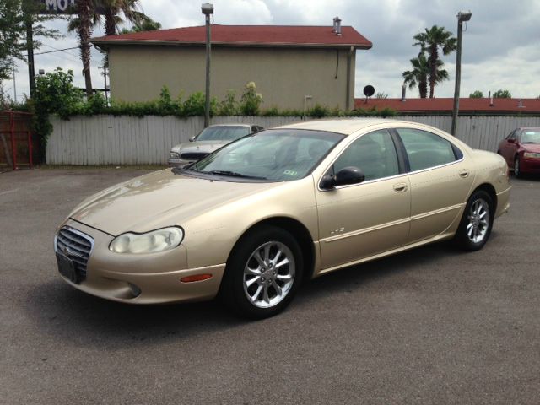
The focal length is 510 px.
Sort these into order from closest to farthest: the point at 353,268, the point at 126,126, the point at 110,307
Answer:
1. the point at 110,307
2. the point at 353,268
3. the point at 126,126

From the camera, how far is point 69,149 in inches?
691

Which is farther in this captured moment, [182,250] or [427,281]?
[427,281]

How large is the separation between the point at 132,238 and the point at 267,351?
117 cm

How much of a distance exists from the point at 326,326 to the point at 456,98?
15.2 metres

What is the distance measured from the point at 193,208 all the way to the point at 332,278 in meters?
1.76

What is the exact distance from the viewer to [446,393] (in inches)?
110

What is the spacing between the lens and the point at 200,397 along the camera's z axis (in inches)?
109

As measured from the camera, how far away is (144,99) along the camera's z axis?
22094mm

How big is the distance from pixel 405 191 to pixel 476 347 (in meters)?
1.68

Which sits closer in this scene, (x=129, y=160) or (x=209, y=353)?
(x=209, y=353)

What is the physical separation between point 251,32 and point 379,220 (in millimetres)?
20697

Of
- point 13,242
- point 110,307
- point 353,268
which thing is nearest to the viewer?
point 110,307

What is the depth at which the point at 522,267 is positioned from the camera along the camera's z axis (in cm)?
509

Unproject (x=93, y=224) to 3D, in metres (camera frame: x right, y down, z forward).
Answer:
(-1.29, 0.16, 3.76)

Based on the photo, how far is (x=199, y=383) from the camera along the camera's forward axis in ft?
9.55

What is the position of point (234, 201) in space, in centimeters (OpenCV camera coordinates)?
(-26, -1, 370)

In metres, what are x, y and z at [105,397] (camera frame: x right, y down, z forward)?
(-0.89, 1.06, 2.77)

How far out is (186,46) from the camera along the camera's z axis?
71.0 ft

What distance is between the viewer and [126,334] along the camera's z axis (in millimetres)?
3578

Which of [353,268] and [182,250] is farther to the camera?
[353,268]

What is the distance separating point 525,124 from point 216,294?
59.3 ft

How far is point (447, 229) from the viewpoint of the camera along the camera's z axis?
17.2 feet
